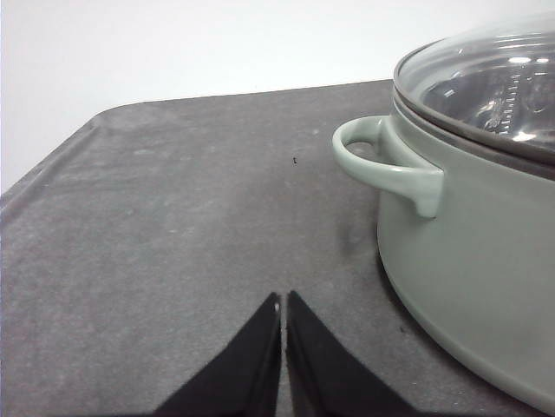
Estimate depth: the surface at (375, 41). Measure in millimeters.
about 677mm
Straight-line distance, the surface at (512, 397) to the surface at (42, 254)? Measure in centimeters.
about 38.5cm
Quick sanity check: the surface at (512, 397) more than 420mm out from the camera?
no
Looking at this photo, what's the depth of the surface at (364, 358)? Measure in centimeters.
about 24.3cm
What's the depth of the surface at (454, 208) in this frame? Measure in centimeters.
about 17.4cm
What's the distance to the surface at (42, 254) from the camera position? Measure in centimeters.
about 36.7cm
